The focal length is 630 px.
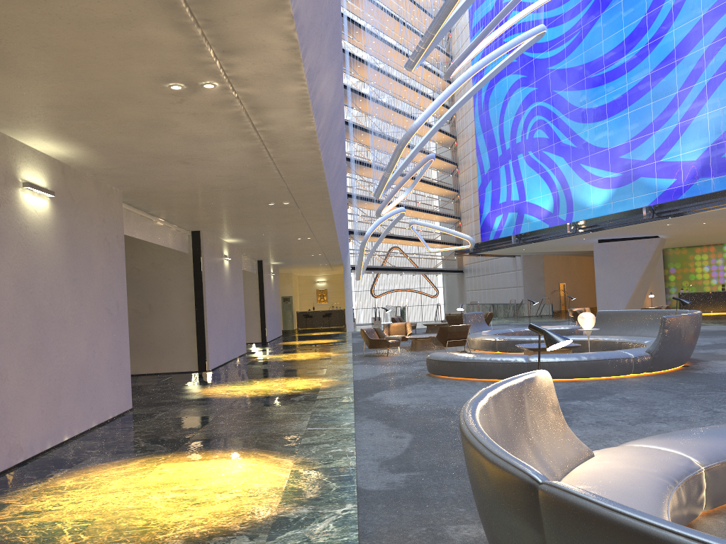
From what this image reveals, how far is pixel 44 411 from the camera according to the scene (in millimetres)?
7084

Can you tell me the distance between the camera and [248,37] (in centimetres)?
455

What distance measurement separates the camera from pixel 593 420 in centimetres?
720

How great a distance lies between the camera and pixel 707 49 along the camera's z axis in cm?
2414

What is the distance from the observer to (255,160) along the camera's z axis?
27.4 ft

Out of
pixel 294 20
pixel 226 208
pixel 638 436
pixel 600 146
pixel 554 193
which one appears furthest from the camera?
pixel 554 193

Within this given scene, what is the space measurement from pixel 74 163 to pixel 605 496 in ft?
24.1

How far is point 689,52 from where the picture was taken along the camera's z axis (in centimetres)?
2494

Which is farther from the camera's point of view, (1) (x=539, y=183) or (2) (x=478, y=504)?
(1) (x=539, y=183)

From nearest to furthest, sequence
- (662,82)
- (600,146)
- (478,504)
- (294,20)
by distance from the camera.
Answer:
(478,504)
(294,20)
(662,82)
(600,146)

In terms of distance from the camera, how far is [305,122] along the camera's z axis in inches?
265

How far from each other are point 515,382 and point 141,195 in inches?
330

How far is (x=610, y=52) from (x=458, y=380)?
2412 centimetres

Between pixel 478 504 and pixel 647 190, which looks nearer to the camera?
pixel 478 504

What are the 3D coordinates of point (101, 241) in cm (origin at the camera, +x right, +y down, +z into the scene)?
(-374, -75, 899)

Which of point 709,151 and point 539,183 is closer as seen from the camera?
point 709,151

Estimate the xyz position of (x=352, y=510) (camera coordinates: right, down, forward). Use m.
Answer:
(-0.08, 1.57, 4.56)

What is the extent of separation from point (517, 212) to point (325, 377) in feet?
88.8

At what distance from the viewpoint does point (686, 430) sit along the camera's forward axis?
4.67 meters

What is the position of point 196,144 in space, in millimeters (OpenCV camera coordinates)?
(-1952, -1755, 7379)

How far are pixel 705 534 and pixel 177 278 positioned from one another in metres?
15.0

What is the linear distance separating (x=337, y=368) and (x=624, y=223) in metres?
17.5

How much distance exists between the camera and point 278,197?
1137cm
